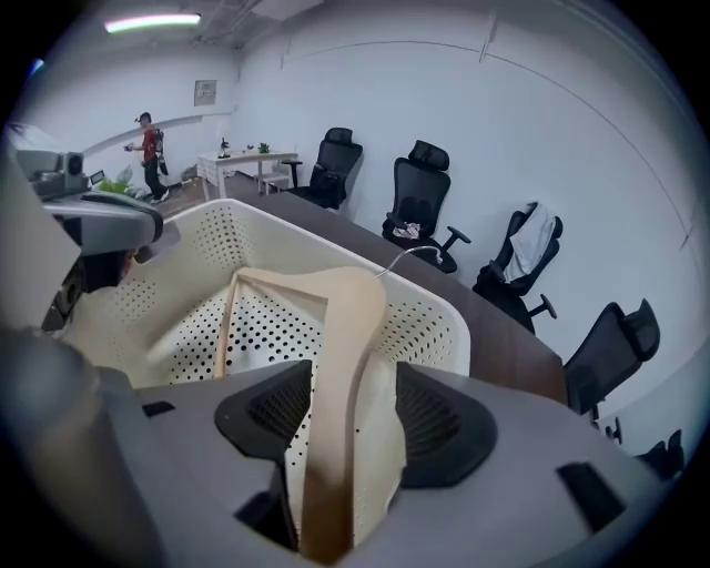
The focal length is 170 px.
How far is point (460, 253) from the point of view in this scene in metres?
1.412

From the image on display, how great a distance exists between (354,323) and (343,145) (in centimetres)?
196.6

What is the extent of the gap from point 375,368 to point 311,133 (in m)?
2.478

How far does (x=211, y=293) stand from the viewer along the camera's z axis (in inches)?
9.50

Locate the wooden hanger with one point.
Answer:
(352, 322)

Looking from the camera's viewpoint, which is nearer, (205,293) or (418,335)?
(418,335)

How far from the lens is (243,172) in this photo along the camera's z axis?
113.85 inches

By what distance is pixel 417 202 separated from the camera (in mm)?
1254

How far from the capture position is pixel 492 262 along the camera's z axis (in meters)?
0.979

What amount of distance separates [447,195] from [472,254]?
0.574 metres

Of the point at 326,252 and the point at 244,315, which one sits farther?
the point at 244,315

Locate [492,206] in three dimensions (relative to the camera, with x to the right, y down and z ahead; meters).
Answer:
(1.110, -0.604, 1.073)

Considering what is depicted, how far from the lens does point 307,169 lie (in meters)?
1.934

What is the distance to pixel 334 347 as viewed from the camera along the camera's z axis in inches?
3.88

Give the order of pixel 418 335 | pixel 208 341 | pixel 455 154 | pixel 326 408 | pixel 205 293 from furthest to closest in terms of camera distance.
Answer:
pixel 455 154 → pixel 205 293 → pixel 208 341 → pixel 418 335 → pixel 326 408

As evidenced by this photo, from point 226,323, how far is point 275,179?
2390 mm

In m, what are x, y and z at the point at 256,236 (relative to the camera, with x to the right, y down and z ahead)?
(-0.142, -0.064, 0.218)

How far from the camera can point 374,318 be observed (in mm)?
104
